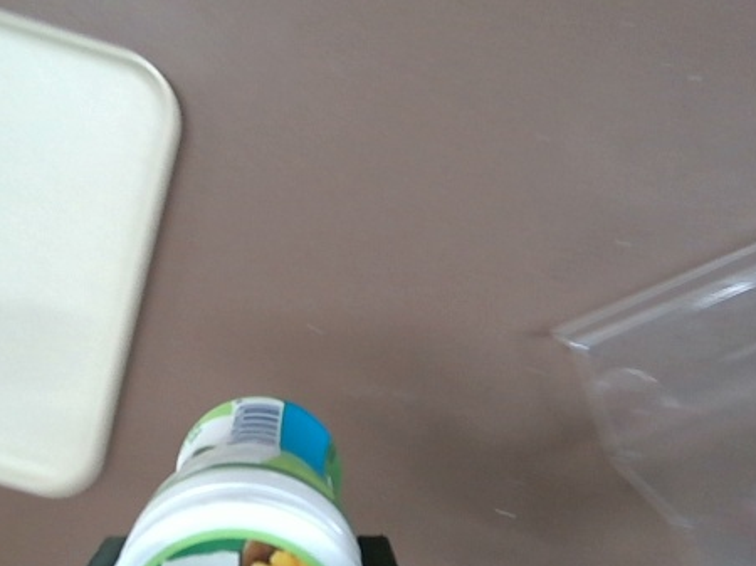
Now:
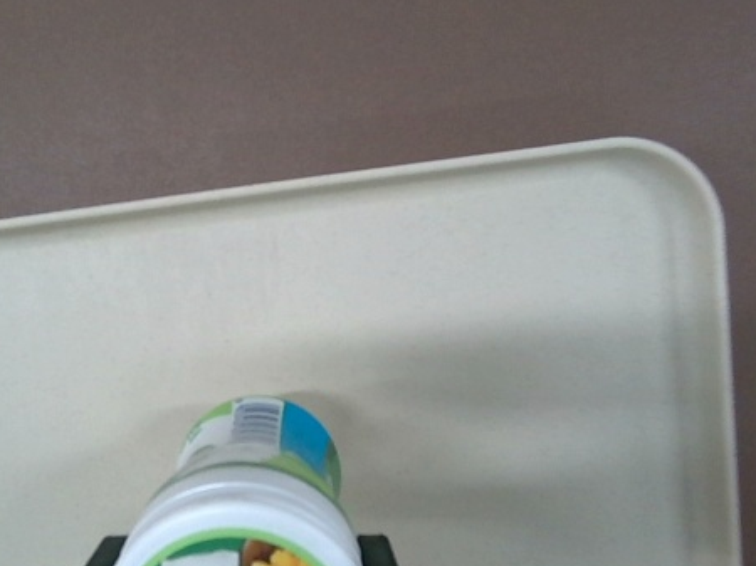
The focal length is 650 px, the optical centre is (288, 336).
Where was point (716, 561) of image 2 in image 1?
[135, 338]
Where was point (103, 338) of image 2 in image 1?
out of view
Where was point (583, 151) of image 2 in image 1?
[133, 62]
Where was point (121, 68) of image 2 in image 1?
out of view
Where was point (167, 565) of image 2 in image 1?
moved
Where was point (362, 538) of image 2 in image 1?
on the gripper
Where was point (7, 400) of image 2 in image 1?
out of view
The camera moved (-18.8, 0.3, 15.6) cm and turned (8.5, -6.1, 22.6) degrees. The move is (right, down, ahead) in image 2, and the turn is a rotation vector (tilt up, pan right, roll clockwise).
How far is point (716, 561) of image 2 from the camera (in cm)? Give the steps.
Match in image 1: (135, 338)
Lens distortion: small
Without the rotation = (135, 338) rotated by (-8.5, 6.1, -22.6) degrees = (234, 477)
Disparity in x = 234 - 716 = -482 px
Pixels from centre = 234 - 288 = -54 px
Depth = (focal length * move right - pixels from centre * move ahead) / disparity = (650 * (-18.8) - (-54) * 15.6) / (-482) = (-12220 - (-842.4)) / (-482) = -11377.6 / (-482) = 23.6 cm
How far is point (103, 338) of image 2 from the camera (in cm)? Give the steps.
Match in image 1: out of view, so can't triangulate
Depth ~ 23.7 cm
